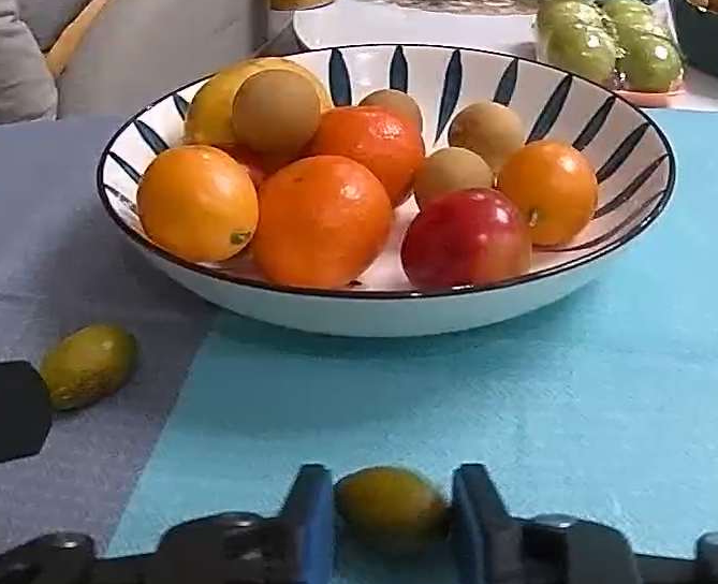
the surface at (90, 144)-the surface at (674, 426) closer to camera:
the surface at (674, 426)
the surface at (678, 546) distance from lens:
158 millimetres
larger camera distance the surface at (396, 33) or the surface at (82, 470):
the surface at (396, 33)
distant one of the surface at (486, 114), the surface at (613, 523):
the surface at (486, 114)
3D dist the surface at (396, 33) to the surface at (486, 114):
604 millimetres
